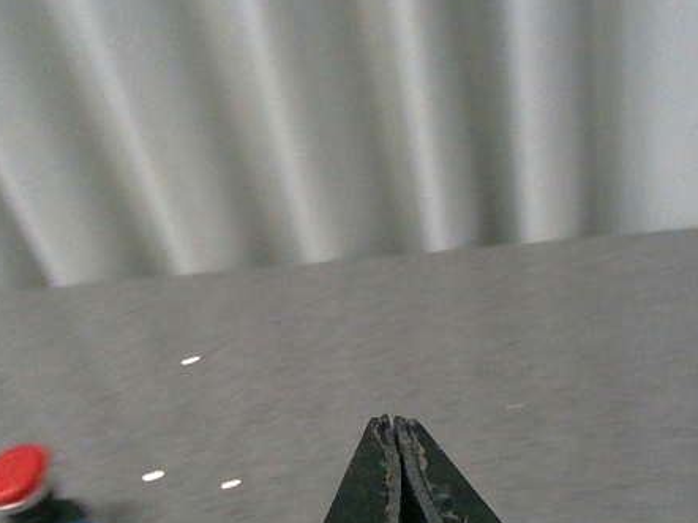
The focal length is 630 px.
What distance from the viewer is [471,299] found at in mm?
456

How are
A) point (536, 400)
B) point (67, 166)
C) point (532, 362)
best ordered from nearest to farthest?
1. point (536, 400)
2. point (532, 362)
3. point (67, 166)

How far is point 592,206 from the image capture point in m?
0.526

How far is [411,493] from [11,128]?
577mm

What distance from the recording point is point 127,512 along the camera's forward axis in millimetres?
350

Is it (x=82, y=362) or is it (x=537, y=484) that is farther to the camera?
(x=82, y=362)

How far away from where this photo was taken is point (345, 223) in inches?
22.39

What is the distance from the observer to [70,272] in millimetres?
609

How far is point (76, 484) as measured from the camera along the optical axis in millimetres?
377

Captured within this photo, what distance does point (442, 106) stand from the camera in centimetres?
50.7

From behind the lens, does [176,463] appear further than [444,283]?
No

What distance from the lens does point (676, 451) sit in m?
0.310

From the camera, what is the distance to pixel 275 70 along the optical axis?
0.505 meters

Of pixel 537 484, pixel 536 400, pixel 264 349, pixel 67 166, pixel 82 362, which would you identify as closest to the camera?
pixel 537 484

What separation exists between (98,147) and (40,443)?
0.270 metres

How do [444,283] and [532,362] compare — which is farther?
[444,283]

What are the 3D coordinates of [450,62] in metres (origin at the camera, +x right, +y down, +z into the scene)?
(0.079, -0.155, 0.502)

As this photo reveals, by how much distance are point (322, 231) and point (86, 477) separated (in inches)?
11.22

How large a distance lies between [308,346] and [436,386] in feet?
0.344

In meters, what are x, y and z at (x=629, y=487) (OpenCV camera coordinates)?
(0.133, 0.107, 0.298)

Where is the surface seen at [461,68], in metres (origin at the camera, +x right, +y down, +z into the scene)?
(0.089, -0.152, 0.510)

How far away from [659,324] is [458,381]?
12.8 centimetres
